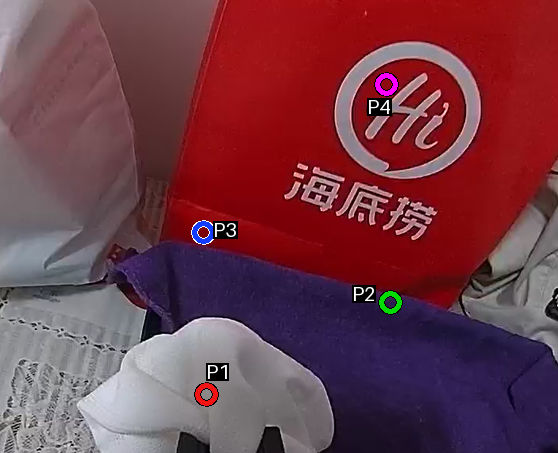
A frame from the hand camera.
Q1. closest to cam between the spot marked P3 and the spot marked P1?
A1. spot marked P1

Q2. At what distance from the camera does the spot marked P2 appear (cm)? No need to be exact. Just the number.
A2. 33

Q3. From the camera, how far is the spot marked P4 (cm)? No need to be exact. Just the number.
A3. 25

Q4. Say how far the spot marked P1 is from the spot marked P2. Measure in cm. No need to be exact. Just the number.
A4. 24

